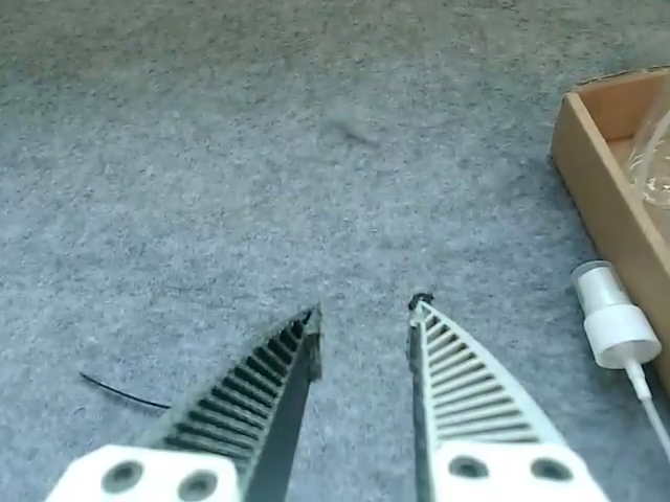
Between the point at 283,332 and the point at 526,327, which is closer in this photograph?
the point at 283,332

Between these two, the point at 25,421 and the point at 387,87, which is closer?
the point at 25,421

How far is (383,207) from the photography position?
25.2 cm

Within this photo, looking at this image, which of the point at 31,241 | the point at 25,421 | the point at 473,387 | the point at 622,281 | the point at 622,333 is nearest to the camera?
the point at 473,387

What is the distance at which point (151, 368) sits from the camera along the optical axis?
0.742 feet

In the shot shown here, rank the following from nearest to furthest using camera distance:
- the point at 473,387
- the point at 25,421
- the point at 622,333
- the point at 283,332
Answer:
the point at 473,387 → the point at 283,332 → the point at 622,333 → the point at 25,421

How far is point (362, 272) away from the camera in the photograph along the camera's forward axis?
23.4 cm

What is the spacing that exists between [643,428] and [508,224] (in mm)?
103

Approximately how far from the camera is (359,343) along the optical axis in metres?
0.216

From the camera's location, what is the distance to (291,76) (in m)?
0.315

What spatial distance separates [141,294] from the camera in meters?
0.248

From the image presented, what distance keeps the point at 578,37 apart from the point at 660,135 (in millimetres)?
126

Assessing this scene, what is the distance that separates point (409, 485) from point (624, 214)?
13.7cm

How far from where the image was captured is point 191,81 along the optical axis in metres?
0.330

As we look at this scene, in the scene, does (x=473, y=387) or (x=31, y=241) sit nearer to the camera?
(x=473, y=387)

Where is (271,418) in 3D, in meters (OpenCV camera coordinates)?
(-0.012, 0.033, 0.094)

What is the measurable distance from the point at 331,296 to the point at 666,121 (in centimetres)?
16.0

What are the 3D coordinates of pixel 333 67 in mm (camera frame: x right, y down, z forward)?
(-1, -121, 314)

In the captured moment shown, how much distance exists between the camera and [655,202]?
0.741 ft

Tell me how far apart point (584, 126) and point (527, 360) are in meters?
0.105

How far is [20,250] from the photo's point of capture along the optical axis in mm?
276

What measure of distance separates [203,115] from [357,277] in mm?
160

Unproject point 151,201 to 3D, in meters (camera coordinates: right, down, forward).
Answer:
(-0.108, -0.029, 0.280)
